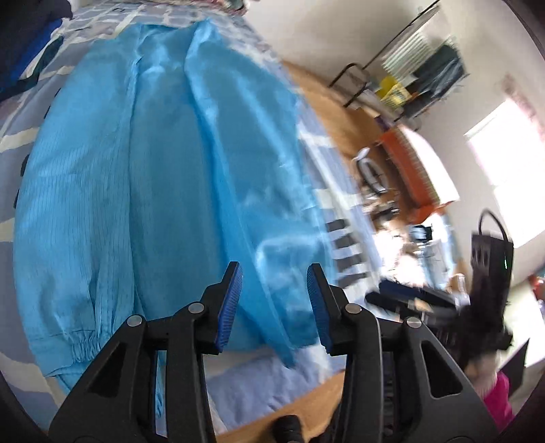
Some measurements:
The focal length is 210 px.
Quick one: the large light-blue garment at (153, 177) nearer the lens than the surface at (129, 286)? Return a boolean.
False

Depth-wise, how much farther is the surface at (401, 146) than the surface at (232, 167) in centimeters? Tell me briefly.
About 95.1 cm further away.

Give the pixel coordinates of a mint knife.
I can't see the mint knife here.

